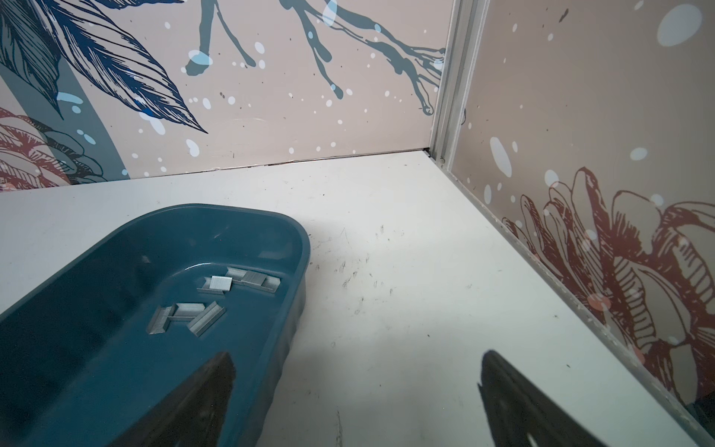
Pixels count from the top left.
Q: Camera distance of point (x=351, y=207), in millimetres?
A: approx. 339 millimetres
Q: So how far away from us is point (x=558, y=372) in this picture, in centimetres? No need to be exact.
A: approx. 19 centimetres
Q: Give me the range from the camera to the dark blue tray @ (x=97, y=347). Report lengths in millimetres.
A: approx. 186 millimetres
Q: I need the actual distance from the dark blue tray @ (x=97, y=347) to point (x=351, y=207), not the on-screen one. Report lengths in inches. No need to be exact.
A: approx. 10 inches
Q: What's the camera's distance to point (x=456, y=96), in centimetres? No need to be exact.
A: approx. 44 centimetres
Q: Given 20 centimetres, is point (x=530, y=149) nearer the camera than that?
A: no
